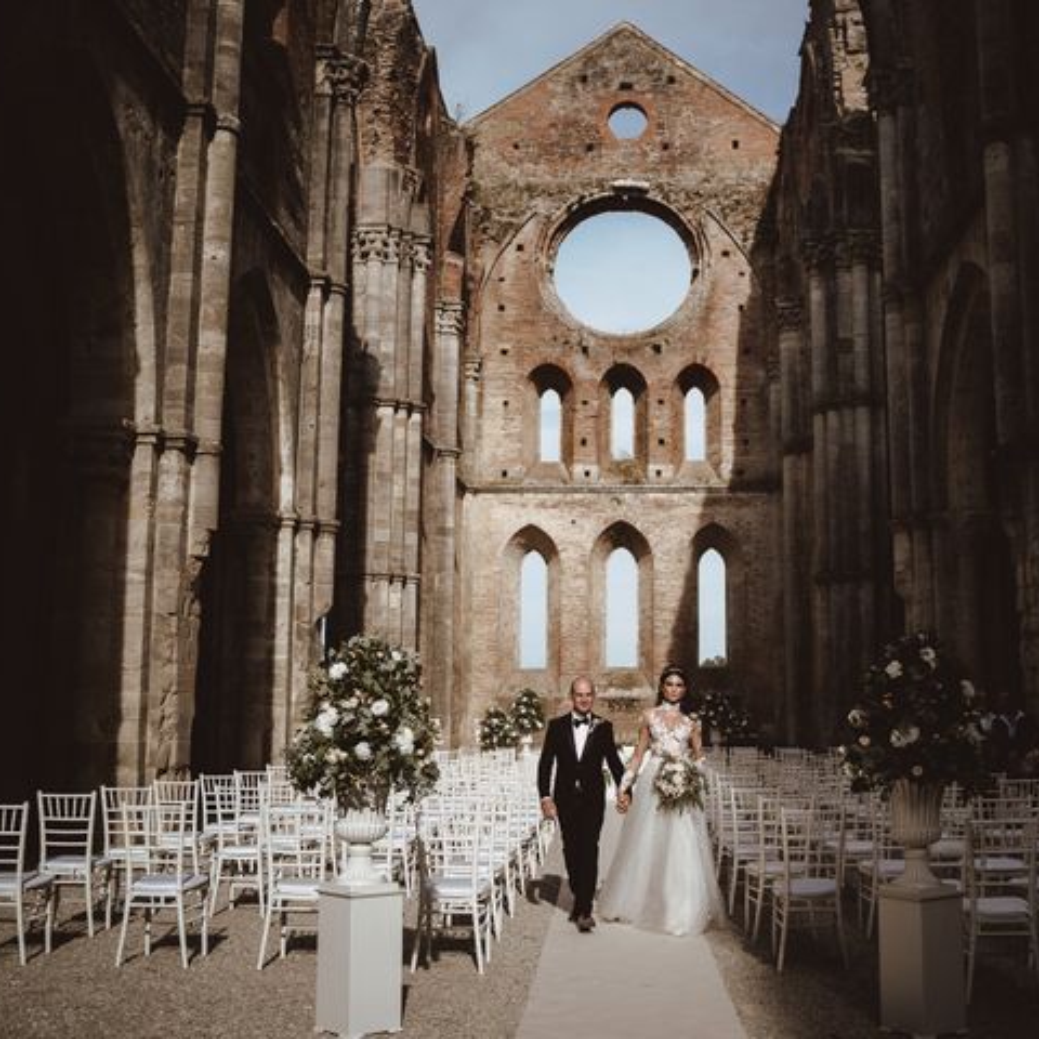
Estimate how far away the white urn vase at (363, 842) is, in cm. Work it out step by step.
Edge pixels: (361, 809), (361, 886)
Physical size ≈ 37.7 cm
Apparent size = 886 - 809 = 77 px
Focal length ≈ 1220 px
Depth = focal length × physical size / apparent size = 1220 × 37.7 / 77 = 597.3 cm
